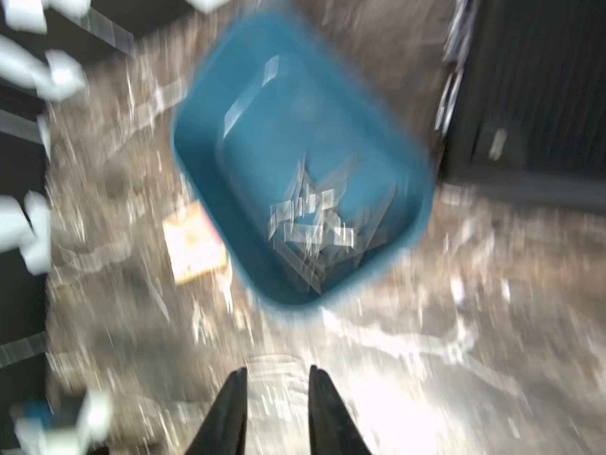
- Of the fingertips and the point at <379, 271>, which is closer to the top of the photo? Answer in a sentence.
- The point at <379, 271> is closer to the top edge than the fingertips.
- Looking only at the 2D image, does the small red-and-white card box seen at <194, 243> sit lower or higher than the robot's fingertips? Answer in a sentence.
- The small red-and-white card box seen at <194, 243> is higher in the 2D image.
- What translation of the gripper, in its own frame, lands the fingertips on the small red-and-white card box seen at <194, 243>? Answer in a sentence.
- Go 10.3 cm to the left, 6.6 cm down and 21.7 cm forward.
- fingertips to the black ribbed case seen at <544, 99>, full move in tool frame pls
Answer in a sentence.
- Measured from the fingertips in gripper coordinates, the black ribbed case seen at <544, 99> lies 14.7 cm to the right, 8.7 cm up and 9.5 cm forward.
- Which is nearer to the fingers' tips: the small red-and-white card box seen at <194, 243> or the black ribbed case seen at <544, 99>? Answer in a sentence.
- The black ribbed case is the nearer one.
